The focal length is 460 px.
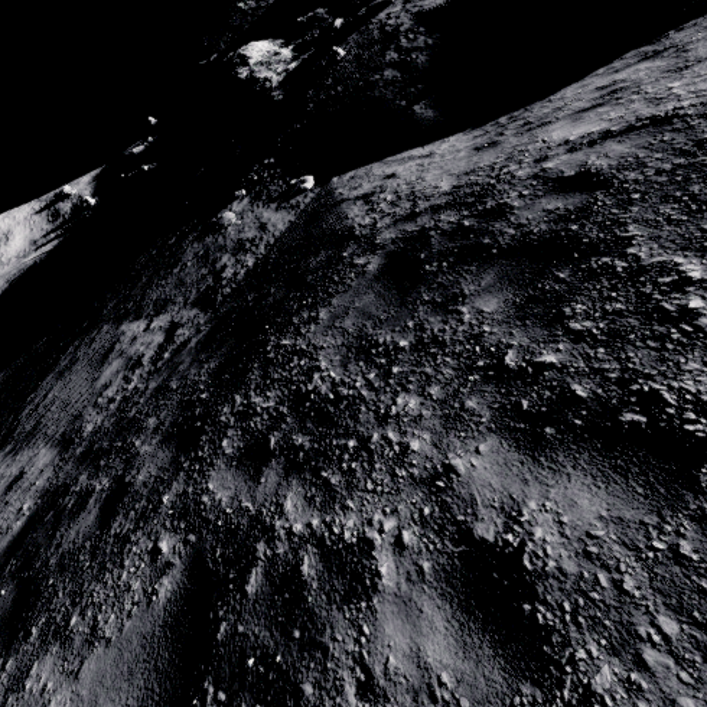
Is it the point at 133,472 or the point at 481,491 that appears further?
the point at 133,472

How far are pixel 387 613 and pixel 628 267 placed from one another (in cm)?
289

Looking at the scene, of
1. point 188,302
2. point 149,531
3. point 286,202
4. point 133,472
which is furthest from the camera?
point 286,202

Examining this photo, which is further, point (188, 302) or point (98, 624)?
point (188, 302)

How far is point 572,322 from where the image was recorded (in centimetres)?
339

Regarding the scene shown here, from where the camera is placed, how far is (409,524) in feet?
9.14

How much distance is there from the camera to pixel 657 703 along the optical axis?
5.83 ft

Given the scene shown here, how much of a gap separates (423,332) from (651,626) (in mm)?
2636

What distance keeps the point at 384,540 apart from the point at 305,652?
2.35ft

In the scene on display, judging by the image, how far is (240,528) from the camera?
3.45 meters

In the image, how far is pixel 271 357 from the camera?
5.37 metres

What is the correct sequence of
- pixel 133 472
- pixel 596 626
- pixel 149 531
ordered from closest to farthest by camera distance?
pixel 596 626 → pixel 149 531 → pixel 133 472

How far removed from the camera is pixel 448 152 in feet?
31.4

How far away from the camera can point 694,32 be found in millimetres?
7663

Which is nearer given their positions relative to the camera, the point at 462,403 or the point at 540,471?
the point at 540,471

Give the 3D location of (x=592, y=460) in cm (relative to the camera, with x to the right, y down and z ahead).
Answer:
(122, 55, 254)

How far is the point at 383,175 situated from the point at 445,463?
8.81 m

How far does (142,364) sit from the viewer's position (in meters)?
8.96

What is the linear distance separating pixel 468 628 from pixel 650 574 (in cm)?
80

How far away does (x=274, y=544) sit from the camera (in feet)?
10.4

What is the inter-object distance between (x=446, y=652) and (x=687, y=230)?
10.7 ft

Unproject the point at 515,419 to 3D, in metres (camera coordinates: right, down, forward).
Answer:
(0.99, 0.40, 2.98)

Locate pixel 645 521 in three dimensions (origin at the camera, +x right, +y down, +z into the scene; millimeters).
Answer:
(1284, 741, 2218)
